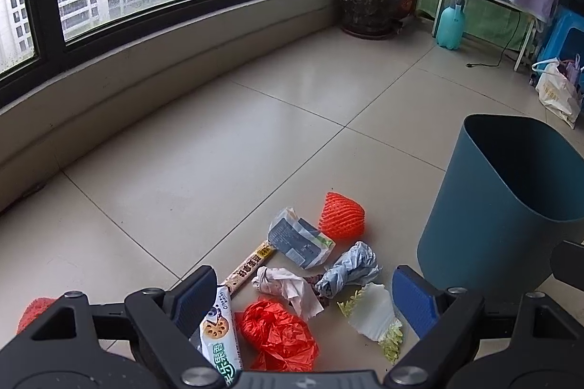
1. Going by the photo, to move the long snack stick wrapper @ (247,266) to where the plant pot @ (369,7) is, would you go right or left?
right
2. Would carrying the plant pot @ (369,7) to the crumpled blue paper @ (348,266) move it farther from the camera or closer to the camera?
closer
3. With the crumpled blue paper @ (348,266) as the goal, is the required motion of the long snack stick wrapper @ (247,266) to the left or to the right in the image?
right
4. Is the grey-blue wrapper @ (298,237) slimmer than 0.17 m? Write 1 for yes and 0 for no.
1
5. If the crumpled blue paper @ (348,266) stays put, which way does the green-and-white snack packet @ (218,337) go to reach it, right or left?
right
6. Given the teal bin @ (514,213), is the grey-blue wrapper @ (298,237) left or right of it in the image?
left
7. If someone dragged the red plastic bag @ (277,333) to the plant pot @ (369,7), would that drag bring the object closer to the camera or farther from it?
farther
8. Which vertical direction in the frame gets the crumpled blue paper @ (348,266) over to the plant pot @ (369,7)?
up
